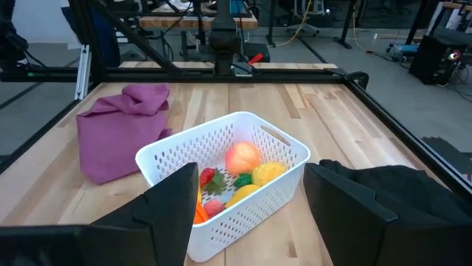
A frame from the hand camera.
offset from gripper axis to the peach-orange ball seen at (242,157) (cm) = left 0.1; down 10.7
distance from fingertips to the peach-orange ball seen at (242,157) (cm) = 25.8
